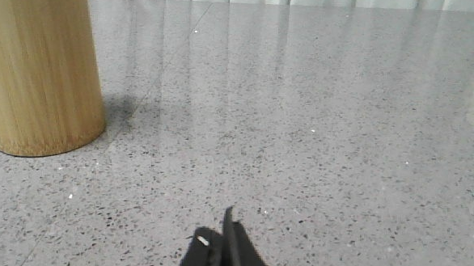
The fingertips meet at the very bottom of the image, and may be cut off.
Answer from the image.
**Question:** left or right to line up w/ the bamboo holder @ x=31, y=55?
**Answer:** left

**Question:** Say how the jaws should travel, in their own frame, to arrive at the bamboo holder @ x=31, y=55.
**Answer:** 11.2 centimetres to the left; 3.8 centimetres up; 14.4 centimetres forward

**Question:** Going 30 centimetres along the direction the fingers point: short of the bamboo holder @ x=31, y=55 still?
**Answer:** no

